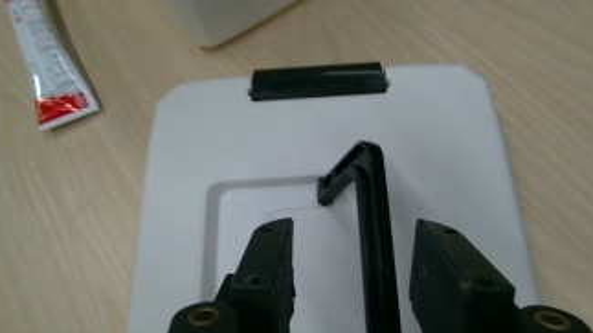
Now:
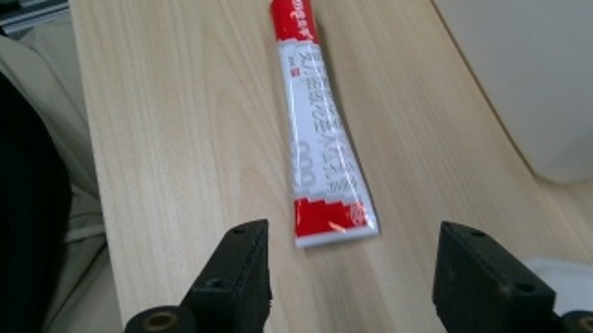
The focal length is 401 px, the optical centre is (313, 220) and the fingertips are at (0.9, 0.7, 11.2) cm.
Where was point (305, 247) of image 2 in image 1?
[49, 130]
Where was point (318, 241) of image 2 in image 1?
[55, 124]
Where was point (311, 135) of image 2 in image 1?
[36, 57]
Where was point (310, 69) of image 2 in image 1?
[29, 15]
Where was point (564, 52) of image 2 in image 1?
out of view
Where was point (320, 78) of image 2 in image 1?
[37, 19]
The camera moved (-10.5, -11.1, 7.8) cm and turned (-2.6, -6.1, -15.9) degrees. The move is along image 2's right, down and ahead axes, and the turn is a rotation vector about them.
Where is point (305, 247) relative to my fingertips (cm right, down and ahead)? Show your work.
In image 1: (49, 130)
Lens distortion: small
Corrected for the turn = (49, 130) rotated by (2.6, 6.1, 15.9) degrees = (137, 56)
Disparity in y = 56 - 247 = -191 px
Pixels from centre = 56 - 220 = -164 px
Depth = (focal length * move down - pixels from centre * move ahead) / disparity = (401 * (-11.1) - (-164) * 7.8) / (-191) = (-4451.1 - (-1279.2)) / (-191) = -3171.9 / (-191) = 16.6 cm
Right of the camera = (x - centre x) * depth / focal length = (305 - 313) * 16.6 / 401 = -0.3 cm
Down from the camera = (y - centre y) * depth / focal length = (247 - 220) * 16.6 / 401 = 1.1 cm
Offset = (right, down, depth) - fingertips = (-0.3, 1.1, 16.6) - (0.9, 0.7, 11.2) = (-1.2, 0.4, 5.4) cm
Would the fingertips close on that exact spot? no
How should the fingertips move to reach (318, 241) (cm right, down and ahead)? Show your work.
In image 1: (55, 124)
Lens distortion: small
Corrected for the turn = (55, 124) rotated by (2.6, 6.1, 15.9) degrees = (144, 52)
Disparity in y = 52 - 241 = -189 px
Pixels from centre = 52 - 220 = -168 px
Depth = (focal length * move down - pixels from centre * move ahead) / disparity = (401 * (-11.1) - (-168) * 7.8) / (-189) = (-4451.1 - (-1310.4)) / (-189) = -3140.7 / (-189) = 16.6 cm
Right of the camera = (x - centre x) * depth / focal length = (318 - 313) * 16.6 / 401 = 0.2 cm
Down from the camera = (y - centre y) * depth / focal length = (241 - 220) * 16.6 / 401 = 0.9 cm
Offset = (right, down, depth) - fingertips = (0.2, 0.9, 16.6) - (0.9, 0.7, 11.2) = (-0.7, 0.2, 5.4) cm
Would the fingertips close on that exact spot? no
